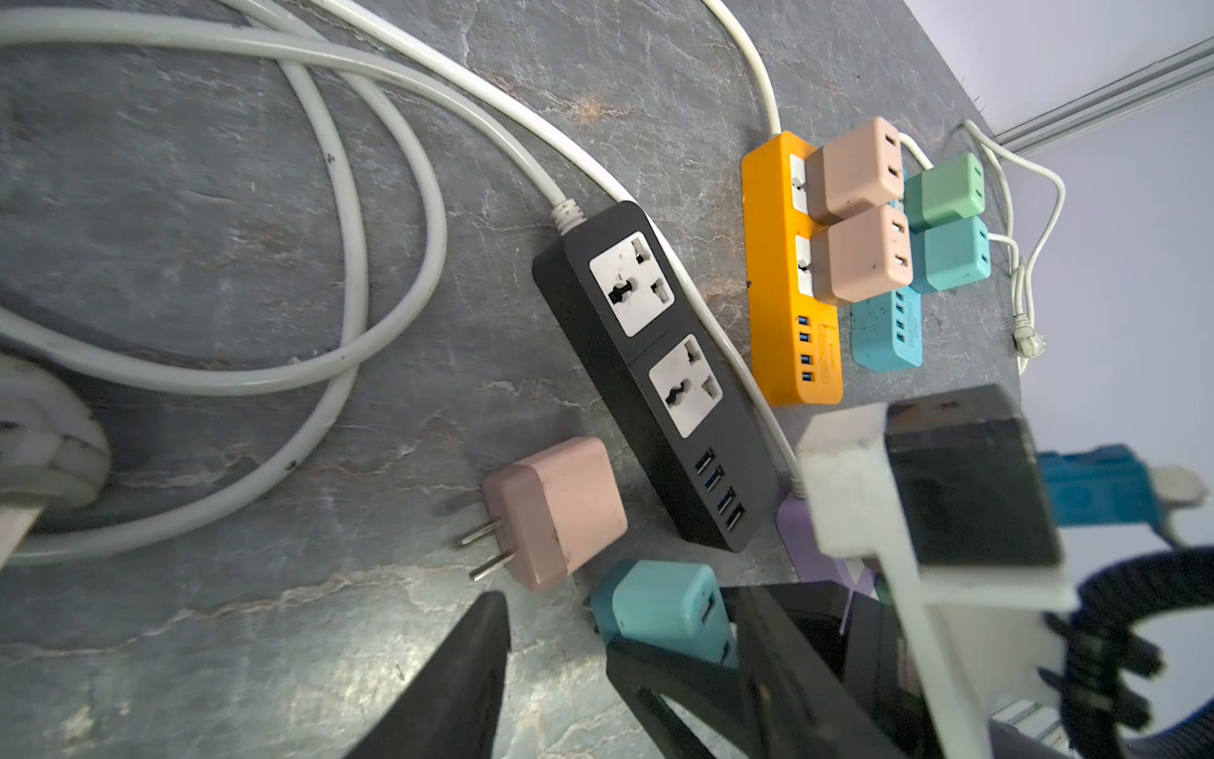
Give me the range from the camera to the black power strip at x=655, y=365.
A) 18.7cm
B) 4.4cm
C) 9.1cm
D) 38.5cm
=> A
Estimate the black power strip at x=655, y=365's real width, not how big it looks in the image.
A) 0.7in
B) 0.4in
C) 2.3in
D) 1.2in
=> C
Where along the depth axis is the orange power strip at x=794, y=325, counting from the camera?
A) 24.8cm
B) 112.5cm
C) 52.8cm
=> A
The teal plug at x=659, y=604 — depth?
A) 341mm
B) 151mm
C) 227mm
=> B
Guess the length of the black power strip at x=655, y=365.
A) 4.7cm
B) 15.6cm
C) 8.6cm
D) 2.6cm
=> B
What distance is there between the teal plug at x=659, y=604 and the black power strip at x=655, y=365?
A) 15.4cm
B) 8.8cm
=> B
